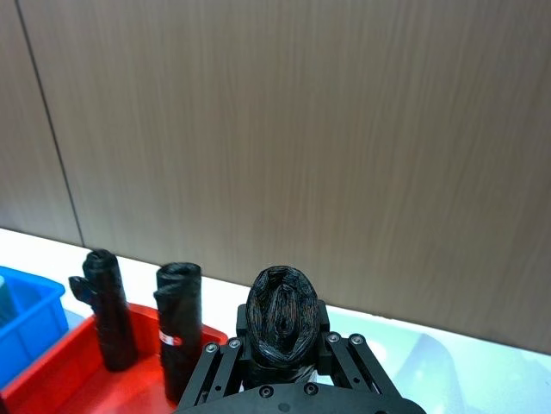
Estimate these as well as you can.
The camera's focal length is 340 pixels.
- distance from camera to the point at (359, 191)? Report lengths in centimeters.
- Approximately 45.2 centimeters.
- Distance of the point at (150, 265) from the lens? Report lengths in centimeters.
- Approximately 63.4 centimeters.
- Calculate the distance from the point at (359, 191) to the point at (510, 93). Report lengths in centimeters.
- Approximately 19.4 centimeters.
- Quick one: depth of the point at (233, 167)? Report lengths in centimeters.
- Approximately 49.6 centimeters.
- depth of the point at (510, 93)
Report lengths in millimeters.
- Approximately 352 millimeters.
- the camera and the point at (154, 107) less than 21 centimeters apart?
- Nope.
